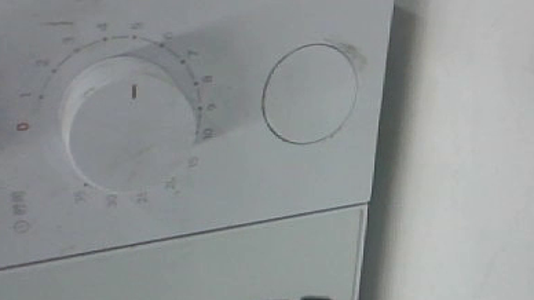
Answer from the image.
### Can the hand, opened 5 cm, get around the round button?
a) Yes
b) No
a)

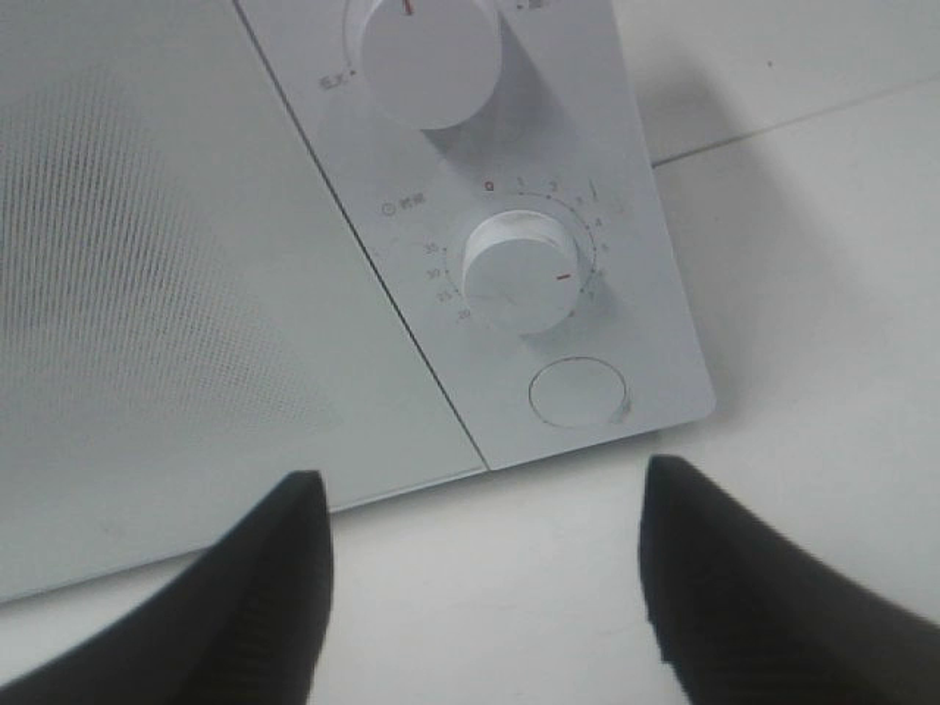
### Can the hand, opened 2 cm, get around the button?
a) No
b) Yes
a)

